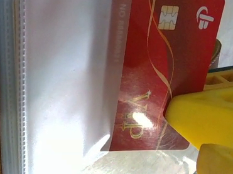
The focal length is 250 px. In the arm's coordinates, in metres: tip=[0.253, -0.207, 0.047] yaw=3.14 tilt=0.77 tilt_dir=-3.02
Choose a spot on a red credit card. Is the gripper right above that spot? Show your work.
Red credit card: pixel (167, 58)
Going straight down, the gripper lands at: (59, 136)
Error right in the image ≈ 0.056 m
Error up in the image ≈ 0.025 m
Image right, in the arm's axes = (cos(yaw), sin(yaw)) = (cos(3.14), sin(3.14)) = (-1.000, 0.002)
Image up, in the arm's axes = (-sin(yaw), cos(yaw)) = (-0.002, -1.000)
Move = error right · image right + error up · image up = 0.056 · (-1.000, 0.002) + 0.025 · (-0.002, -1.000) = (-0.056, -0.025) m
Target = tip + move = (0.253, -0.207) + (-0.056, -0.025) = (0.197, -0.232) m
Distance to move = √((-0.056)² + (-0.025)²) = 0.061 m
Lined up (within 0.02 m)? 0.061 ≥ 0.02, so no
